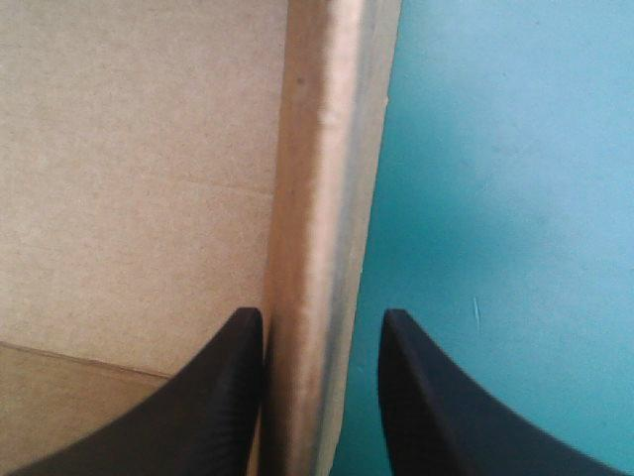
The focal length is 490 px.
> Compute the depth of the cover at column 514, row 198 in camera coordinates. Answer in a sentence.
It's roughly 16.0 cm from the lens.
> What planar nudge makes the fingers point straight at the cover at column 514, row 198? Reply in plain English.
Needs 6.3 cm right and 2.2 cm up to point at the cover at column 514, row 198.
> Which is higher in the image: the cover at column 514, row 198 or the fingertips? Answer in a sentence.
In the image, the cover at column 514, row 198 appears higher than the fingertips.
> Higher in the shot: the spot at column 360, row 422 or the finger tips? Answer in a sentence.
The finger tips are higher in the shot.
